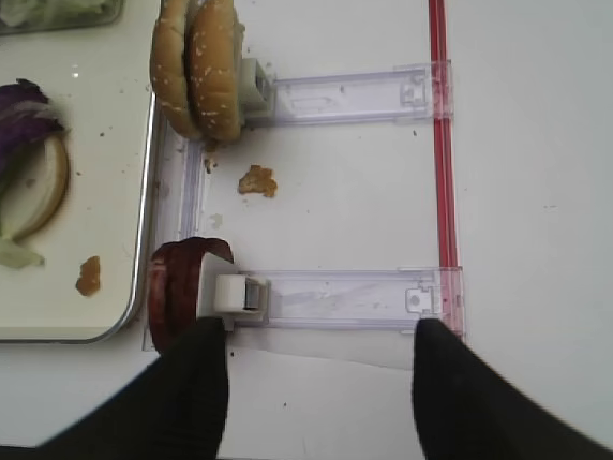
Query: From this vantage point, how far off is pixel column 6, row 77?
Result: approximately 397 mm
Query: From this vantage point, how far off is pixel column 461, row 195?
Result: approximately 314 mm
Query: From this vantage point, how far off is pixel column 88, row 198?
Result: approximately 359 mm
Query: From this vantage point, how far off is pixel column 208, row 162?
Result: approximately 351 mm
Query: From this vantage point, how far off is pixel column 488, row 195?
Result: approximately 311 mm
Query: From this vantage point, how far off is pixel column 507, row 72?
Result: approximately 327 mm
